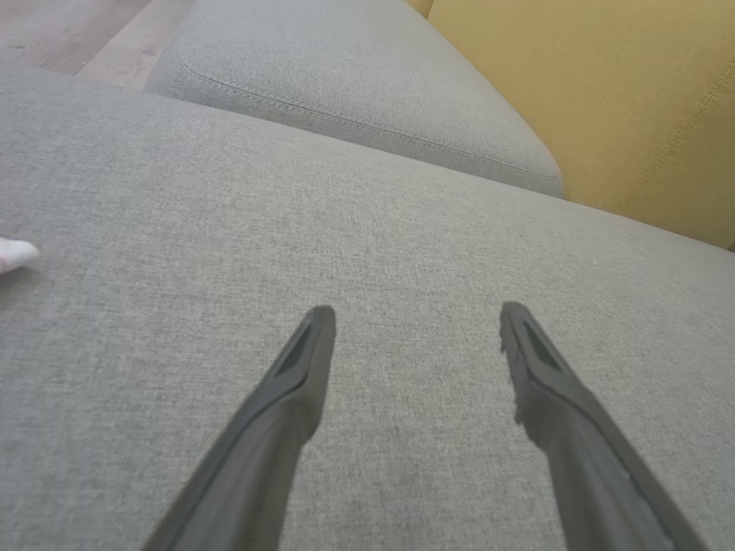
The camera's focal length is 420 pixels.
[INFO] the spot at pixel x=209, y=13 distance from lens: 560 mm
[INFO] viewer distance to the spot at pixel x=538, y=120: 746 mm
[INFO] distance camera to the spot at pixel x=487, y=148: 541 mm
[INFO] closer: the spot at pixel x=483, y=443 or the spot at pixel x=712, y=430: The spot at pixel x=483, y=443
